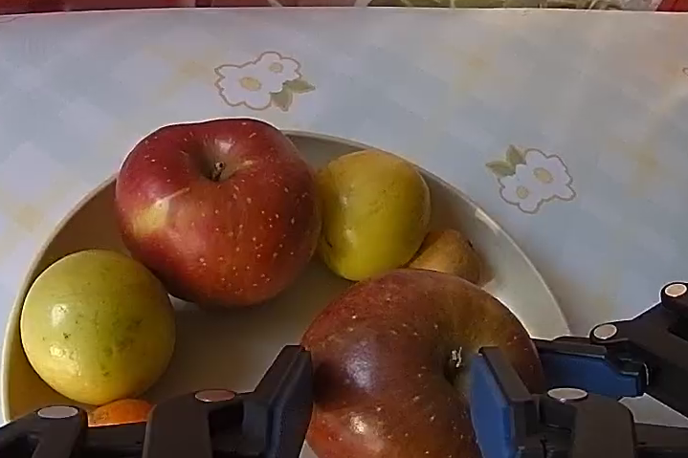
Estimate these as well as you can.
the plate at (229, 348) camera depth: 24.0 centimetres.
the red apple at (212, 201)_width: 6.3 centimetres.
the red apple at (212, 201) camera range: 21.1 centimetres.
